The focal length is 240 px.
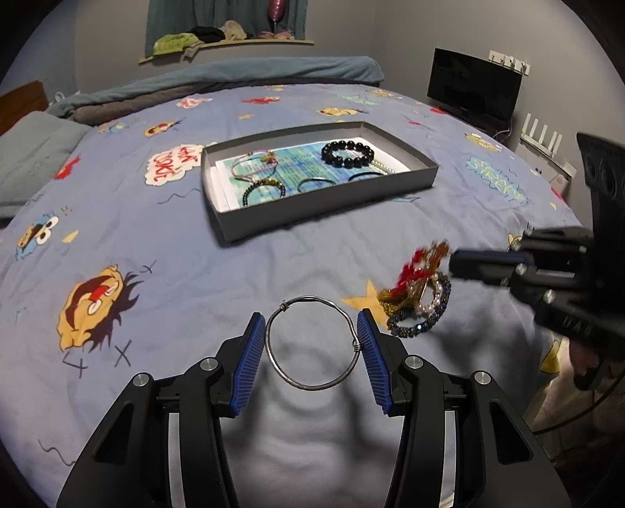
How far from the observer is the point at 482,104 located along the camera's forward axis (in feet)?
3.363

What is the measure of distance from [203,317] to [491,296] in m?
0.256

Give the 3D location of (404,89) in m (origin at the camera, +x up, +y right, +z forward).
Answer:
(1.493, 0.809, 1.632)

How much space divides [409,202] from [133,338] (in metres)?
0.314

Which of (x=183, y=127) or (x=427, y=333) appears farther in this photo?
(x=183, y=127)

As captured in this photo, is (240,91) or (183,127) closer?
(183,127)

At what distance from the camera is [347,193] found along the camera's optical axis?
0.248 m

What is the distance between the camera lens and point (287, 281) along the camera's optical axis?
0.190 meters

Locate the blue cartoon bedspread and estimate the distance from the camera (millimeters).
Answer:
(156, 297), 164 millimeters

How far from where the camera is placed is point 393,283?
19.5cm

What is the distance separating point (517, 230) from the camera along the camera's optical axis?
25.0cm

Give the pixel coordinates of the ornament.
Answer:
(414, 269)

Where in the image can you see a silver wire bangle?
(300, 385)

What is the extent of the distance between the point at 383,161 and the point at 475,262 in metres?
0.275

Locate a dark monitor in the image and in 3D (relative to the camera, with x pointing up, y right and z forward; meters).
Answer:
[473, 86], at (1.132, 1.058, 1.006)

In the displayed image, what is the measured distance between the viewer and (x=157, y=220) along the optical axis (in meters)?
0.237

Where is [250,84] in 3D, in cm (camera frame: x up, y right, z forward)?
(82.4, -29.5, 89.9)

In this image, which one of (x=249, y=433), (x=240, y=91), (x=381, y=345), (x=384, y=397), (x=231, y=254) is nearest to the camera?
(x=384, y=397)

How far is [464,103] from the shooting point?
3.750ft

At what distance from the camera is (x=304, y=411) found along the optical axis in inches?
5.03

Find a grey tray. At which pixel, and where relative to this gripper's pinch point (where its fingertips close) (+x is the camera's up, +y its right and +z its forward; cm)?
[324,202], offset (9.2, 1.2, 11.2)

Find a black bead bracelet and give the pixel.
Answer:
[346, 153]

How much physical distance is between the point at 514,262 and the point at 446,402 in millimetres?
102
